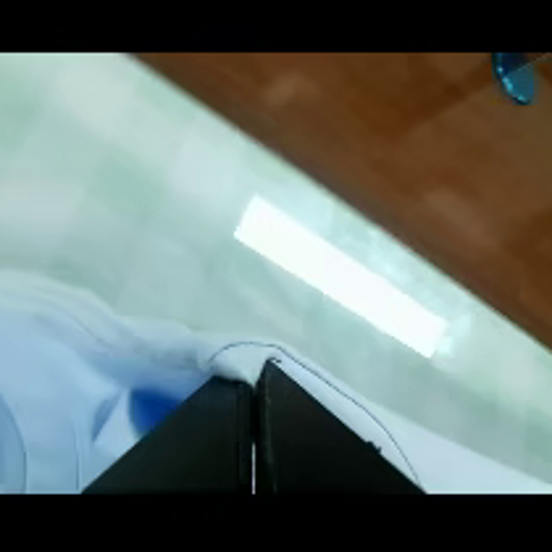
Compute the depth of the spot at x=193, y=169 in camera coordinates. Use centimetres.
36.9
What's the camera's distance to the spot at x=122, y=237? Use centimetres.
33.0
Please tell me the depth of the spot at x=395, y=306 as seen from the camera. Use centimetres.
44.0
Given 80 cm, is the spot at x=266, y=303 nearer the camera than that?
yes
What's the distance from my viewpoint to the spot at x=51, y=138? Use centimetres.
32.1
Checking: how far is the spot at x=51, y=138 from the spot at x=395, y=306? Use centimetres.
24.8
